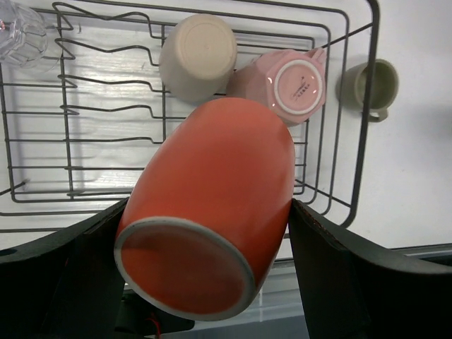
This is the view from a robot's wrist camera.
the orange mug at column 201, row 229 grasp width (centimeters): 6.5
longest extent of the orange mug at column 201, row 229 (centimeters): 11.6
distance camera to the pink mug at column 284, row 80 (centimeters): 24.2
